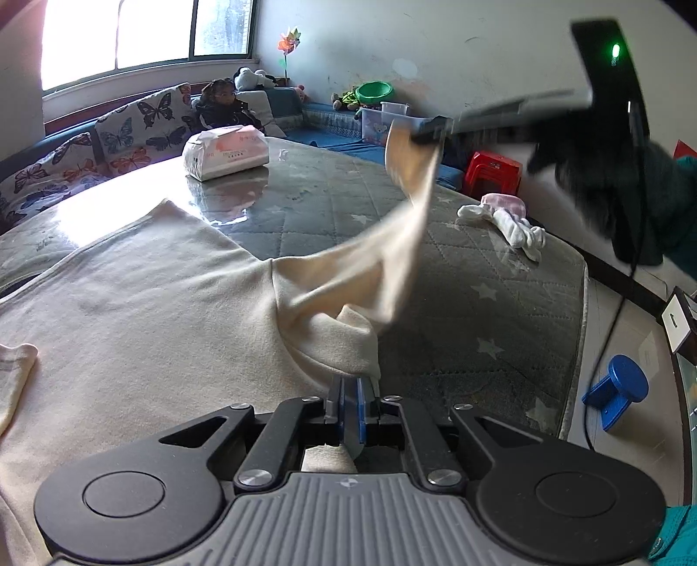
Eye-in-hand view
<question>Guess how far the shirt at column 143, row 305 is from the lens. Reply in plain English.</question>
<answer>The range from the camera to the shirt at column 143, row 305 is 20.6 centimeters.</answer>
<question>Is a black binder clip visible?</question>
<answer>No.</answer>
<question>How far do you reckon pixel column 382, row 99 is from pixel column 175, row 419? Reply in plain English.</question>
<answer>From pixel column 382, row 99 to pixel column 175, row 419 it is 223.2 centimeters.</answer>
